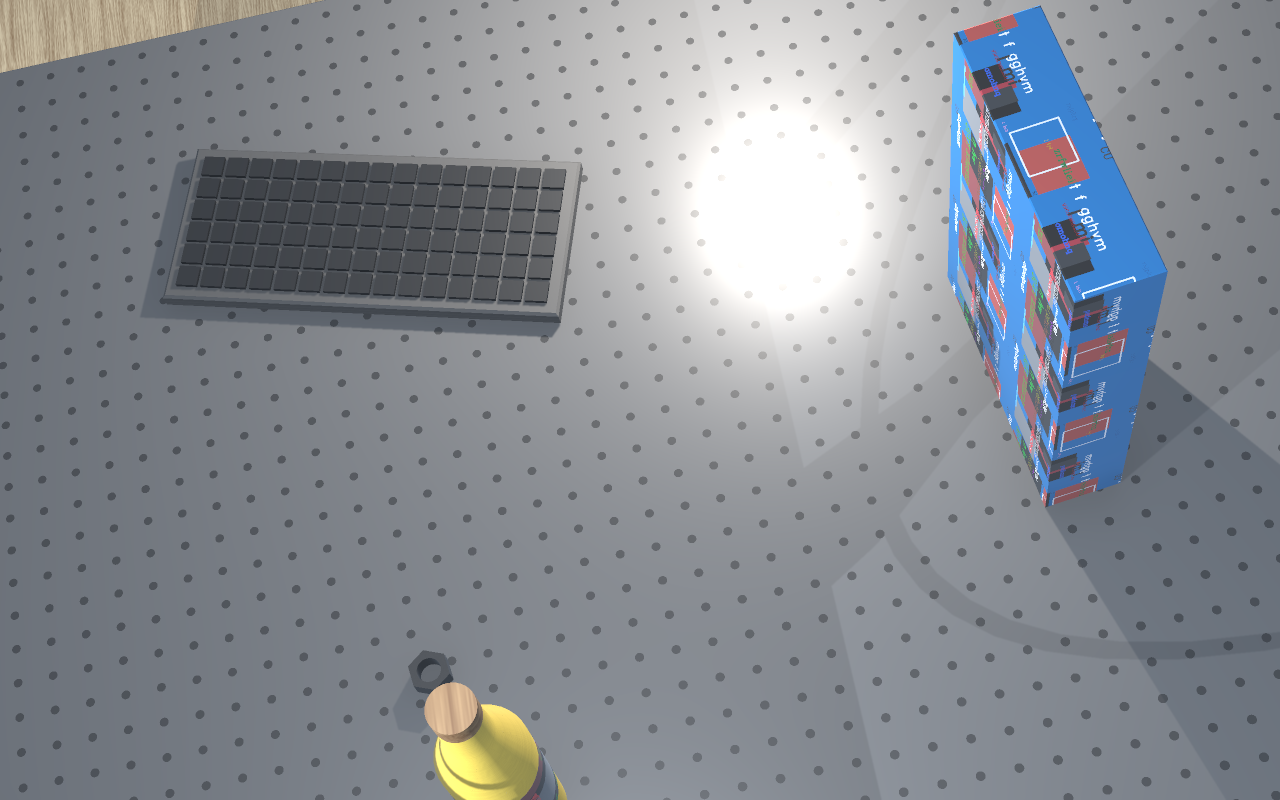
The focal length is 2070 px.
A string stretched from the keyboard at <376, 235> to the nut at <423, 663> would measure 0.3 meters.
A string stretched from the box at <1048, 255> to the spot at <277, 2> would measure 1.8 meters.
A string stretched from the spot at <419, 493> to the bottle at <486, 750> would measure 0.3 meters.
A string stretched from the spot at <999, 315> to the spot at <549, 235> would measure 0.4 meters.
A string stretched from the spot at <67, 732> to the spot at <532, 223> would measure 0.5 meters.
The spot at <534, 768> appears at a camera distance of 1.2 meters.
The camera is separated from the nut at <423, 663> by 1.4 meters.
